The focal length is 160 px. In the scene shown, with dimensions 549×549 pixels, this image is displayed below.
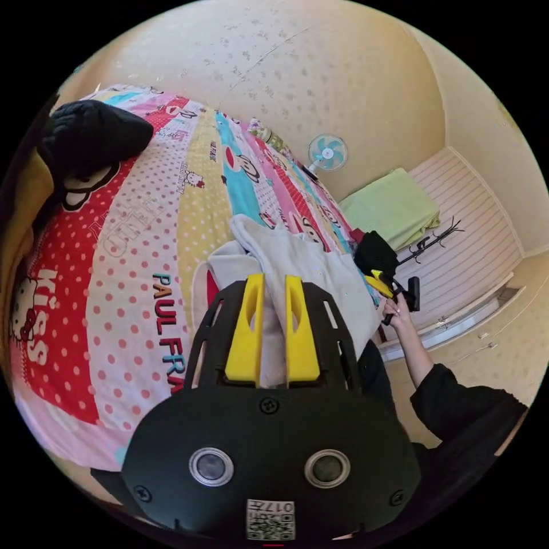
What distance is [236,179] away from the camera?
427 mm

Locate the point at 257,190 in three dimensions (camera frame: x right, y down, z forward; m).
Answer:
(-0.063, -0.298, 0.487)

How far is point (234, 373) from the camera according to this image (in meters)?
0.06

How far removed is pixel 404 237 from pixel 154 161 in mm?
2718

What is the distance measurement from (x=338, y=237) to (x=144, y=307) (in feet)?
3.09

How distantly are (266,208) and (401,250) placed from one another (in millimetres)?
2638

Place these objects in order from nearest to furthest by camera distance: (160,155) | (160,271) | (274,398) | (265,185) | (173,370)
(274,398)
(173,370)
(160,271)
(160,155)
(265,185)

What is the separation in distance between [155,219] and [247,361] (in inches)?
9.96

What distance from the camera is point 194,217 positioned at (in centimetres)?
25.3

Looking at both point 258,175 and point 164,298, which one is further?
point 258,175

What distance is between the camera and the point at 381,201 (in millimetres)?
1965

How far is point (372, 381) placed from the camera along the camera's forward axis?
41.4 centimetres

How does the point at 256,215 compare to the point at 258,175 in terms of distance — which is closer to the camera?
the point at 256,215

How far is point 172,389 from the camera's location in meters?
0.12

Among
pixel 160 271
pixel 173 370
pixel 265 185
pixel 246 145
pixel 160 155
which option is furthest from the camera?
pixel 246 145

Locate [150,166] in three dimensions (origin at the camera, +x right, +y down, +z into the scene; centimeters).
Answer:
(-26.6, -24.2, 22.7)

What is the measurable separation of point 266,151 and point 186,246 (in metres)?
1.11

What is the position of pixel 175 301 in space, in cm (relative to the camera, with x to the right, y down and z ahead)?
(-12.2, 2.6, 17.3)

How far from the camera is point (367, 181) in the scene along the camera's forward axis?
2.05m

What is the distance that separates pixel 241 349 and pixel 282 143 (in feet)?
5.37

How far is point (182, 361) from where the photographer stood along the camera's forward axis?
145 mm

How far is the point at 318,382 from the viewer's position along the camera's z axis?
60mm

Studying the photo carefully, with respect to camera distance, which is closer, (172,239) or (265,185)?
(172,239)
